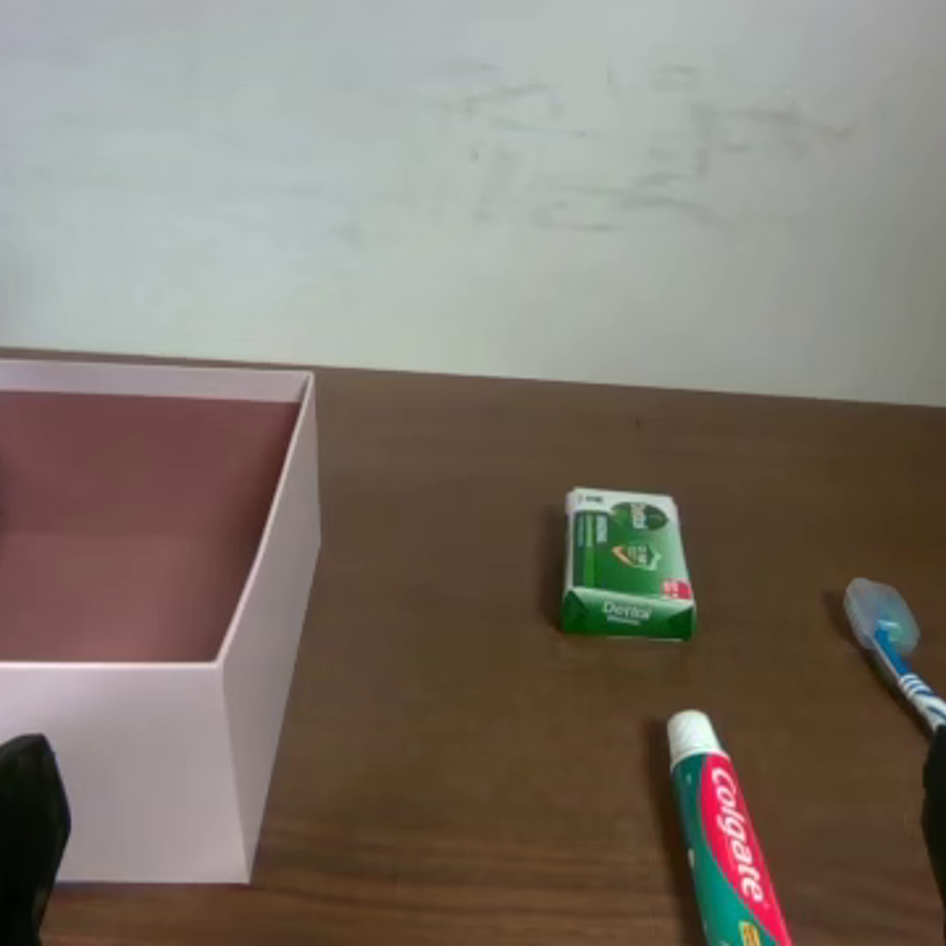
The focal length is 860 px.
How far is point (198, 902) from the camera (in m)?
0.257
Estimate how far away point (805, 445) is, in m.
0.563
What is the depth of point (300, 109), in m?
0.545
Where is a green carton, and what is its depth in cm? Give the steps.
Location: (629, 600)
Opposite edges: (568, 561), (683, 567)
Span in the image = √((683 - 568)² + (567 - 561)²) = 115 px
True span ≈ 5.2 cm
Depth = focal length · true span / span in the image = 860 · 5.2 / 115 = 38.9 cm
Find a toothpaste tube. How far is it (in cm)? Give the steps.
Location: (723, 842)
Opposite edges: (687, 843), (750, 824)
Span in the image = √((750 - 687)² + (843 - 824)²) = 66 px
True span ≈ 2.1 cm
Depth = focal length · true span / span in the image = 860 · 2.1 / 66 = 27.4 cm
